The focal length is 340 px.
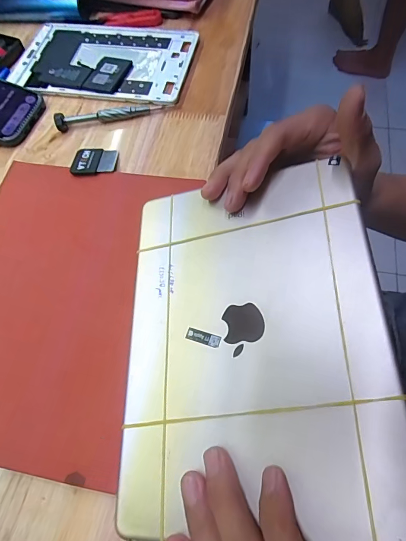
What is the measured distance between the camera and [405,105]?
128.8cm

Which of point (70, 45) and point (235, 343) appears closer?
point (235, 343)

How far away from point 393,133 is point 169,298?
49.30 inches

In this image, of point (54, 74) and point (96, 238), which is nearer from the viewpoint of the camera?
point (96, 238)

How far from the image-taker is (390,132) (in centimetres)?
118.1

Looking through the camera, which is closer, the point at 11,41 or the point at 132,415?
the point at 132,415

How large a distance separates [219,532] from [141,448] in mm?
67

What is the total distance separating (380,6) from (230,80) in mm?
1278

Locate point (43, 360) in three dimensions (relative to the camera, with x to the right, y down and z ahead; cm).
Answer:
(-11.5, 6.5, 24.7)

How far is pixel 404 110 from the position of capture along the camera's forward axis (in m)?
1.28

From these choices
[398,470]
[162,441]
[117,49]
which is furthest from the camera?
[117,49]

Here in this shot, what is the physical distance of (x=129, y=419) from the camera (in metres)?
0.22

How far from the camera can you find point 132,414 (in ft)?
0.73

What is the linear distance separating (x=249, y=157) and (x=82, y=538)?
26.7 centimetres

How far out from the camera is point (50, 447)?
223mm

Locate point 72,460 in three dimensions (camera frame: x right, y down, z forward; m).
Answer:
(-0.084, 0.122, 0.219)

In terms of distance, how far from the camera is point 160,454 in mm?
207

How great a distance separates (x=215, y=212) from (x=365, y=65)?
1397 millimetres

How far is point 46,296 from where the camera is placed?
0.27 metres

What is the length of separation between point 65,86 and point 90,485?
0.38 meters

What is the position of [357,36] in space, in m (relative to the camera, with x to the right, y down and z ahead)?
(0.613, -0.927, 1.356)

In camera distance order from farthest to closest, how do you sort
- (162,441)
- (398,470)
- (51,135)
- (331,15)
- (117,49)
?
(331,15)
(117,49)
(51,135)
(162,441)
(398,470)

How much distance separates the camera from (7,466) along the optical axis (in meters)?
0.22
